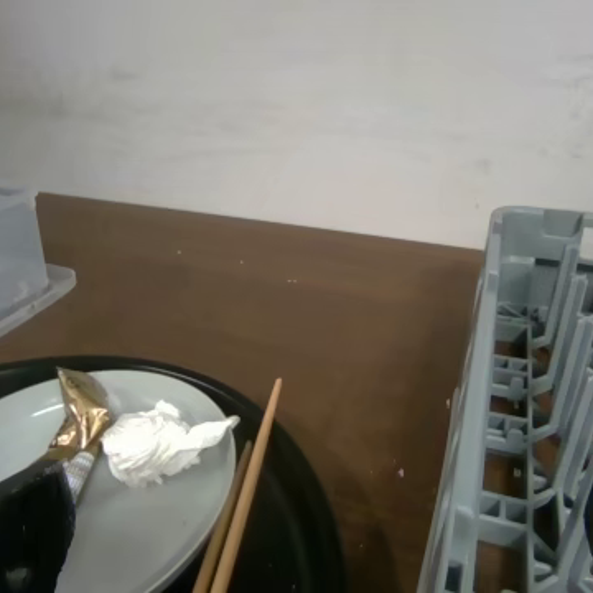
Q: Which half, bottom or top, does the gold-brown wrapper occupy after the frame is given a three-quarter turn clockwise?
(A) bottom
(B) top
A: A
Q: If the gold-brown wrapper were pushed to the left in the image, would it end up nearer the photo's centre?
(A) yes
(B) no
A: B
